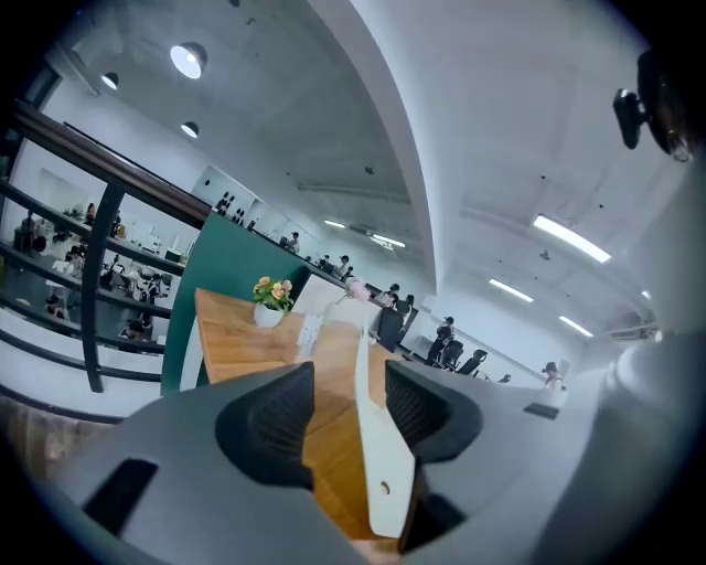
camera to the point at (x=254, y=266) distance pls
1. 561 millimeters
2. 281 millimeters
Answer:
1. 561 millimeters
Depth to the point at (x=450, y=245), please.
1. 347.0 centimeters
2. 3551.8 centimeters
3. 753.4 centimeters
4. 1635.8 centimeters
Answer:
1. 347.0 centimeters
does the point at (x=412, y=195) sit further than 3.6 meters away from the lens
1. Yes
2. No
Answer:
2. No
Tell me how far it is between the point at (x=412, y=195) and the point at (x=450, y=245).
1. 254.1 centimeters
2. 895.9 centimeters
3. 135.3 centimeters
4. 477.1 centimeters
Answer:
1. 254.1 centimeters
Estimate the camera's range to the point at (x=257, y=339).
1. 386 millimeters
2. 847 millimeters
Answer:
1. 386 millimeters
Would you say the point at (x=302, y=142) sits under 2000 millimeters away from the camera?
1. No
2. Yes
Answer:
1. No
